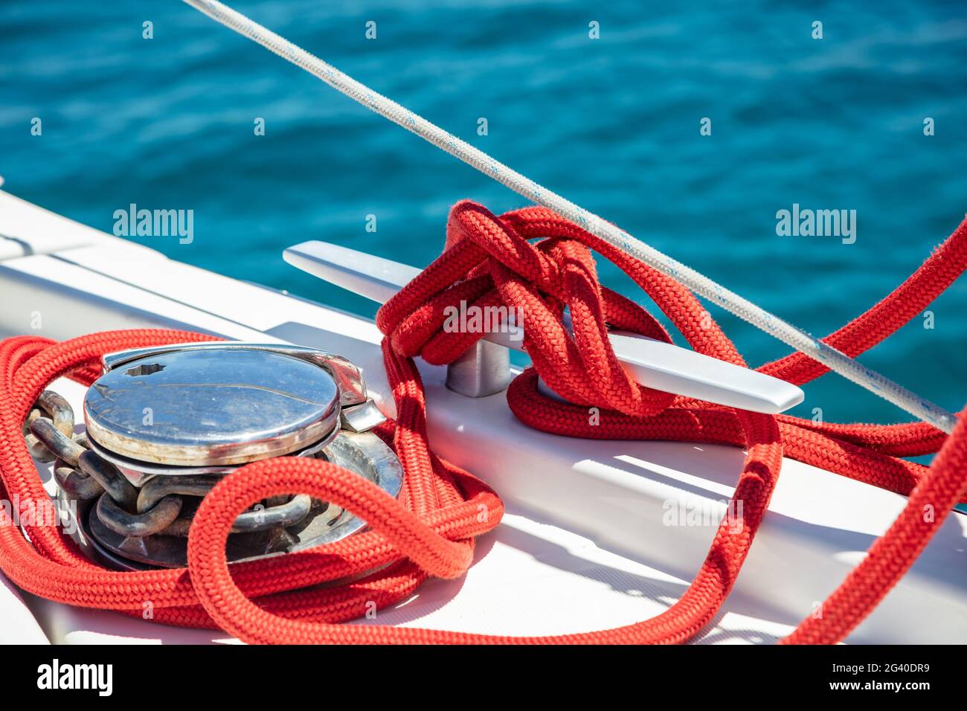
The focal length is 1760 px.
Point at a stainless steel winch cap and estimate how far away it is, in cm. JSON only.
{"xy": [212, 405], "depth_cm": 92.3}
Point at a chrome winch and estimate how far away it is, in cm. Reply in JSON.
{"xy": [208, 441], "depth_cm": 89.5}
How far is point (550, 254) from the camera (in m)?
1.033
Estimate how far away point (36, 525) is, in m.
0.952
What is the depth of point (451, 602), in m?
0.967
